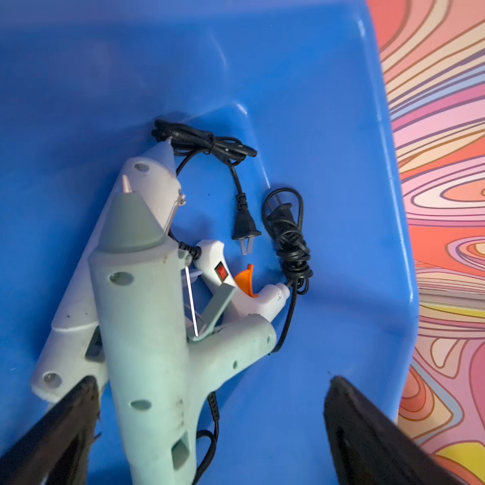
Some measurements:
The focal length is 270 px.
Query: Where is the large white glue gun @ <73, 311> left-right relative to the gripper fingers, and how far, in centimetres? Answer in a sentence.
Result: The left-right offset of the large white glue gun @ <73, 311> with respect to the end effector is 7.4 centimetres left.
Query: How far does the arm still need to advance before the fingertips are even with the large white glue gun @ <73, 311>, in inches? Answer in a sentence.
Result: Measured along the approach axis, the fingertips are short of the large white glue gun @ <73, 311> by 2.0 inches.
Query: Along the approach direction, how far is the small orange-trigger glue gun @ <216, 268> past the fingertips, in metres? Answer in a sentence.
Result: Projected onto the approach axis, the distance from the fingertips to the small orange-trigger glue gun @ <216, 268> comes to 0.134 metres.
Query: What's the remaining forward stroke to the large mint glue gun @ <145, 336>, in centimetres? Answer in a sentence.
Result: The approach depth from the fingertips to the large mint glue gun @ <145, 336> is about 2.6 centimetres.
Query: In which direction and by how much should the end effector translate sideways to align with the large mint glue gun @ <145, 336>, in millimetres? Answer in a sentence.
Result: For the fingers to line up with the large mint glue gun @ <145, 336>, the hand should shift 29 millimetres left.
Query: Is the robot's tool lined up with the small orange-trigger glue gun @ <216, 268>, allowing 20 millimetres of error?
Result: no
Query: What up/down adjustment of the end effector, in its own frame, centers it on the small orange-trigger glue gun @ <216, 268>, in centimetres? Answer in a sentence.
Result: For the arm to point straight at the small orange-trigger glue gun @ <216, 268>, its up/down shift in gripper coordinates is 3.9 centimetres down.
